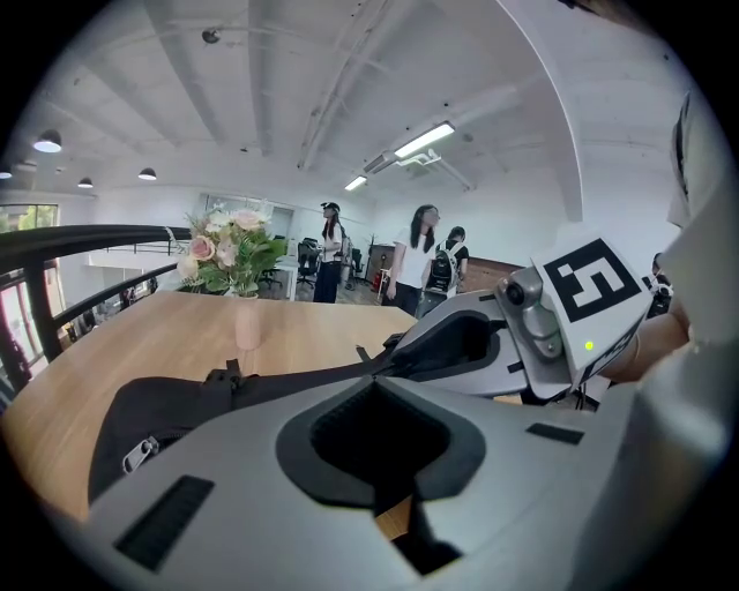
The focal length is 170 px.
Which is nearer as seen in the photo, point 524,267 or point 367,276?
point 524,267

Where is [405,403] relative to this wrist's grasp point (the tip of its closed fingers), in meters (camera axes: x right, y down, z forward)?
(0.010, 0.000, -0.035)

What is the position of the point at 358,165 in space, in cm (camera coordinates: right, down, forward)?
(-29.5, -346.4, 408.3)

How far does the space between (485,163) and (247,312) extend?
391.4cm

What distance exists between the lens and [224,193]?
150.30 inches

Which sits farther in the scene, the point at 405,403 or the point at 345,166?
the point at 345,166

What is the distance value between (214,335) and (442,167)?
3525mm

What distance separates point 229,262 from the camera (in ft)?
0.794

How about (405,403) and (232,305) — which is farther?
(232,305)

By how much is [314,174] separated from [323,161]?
2.962 ft

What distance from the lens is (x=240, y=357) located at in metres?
0.321

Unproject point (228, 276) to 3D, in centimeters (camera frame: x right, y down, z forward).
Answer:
(-24.8, -3.0, 25.6)

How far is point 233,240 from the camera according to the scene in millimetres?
240

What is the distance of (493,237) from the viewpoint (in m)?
2.593

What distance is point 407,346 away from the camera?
0.509 ft

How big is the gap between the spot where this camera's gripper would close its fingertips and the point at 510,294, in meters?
0.113

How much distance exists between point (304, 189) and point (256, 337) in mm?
6058

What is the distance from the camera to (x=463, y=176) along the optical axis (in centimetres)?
259.9

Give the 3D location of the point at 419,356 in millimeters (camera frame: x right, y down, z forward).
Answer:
(47, 58, 153)

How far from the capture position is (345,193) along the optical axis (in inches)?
210.89

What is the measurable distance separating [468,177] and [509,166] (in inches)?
35.26

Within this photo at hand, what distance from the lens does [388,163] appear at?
9.182 ft

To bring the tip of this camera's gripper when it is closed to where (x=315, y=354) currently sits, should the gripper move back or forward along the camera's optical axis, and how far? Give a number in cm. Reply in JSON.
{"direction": "forward", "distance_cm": 30.2}

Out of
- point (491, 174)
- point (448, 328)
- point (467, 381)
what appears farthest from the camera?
point (491, 174)

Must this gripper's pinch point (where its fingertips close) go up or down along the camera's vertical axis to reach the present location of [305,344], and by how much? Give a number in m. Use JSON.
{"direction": "down", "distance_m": 0.084}

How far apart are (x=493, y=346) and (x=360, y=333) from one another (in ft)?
1.648

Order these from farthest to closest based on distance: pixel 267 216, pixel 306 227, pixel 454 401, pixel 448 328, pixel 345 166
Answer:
pixel 306 227 > pixel 345 166 > pixel 267 216 > pixel 448 328 > pixel 454 401
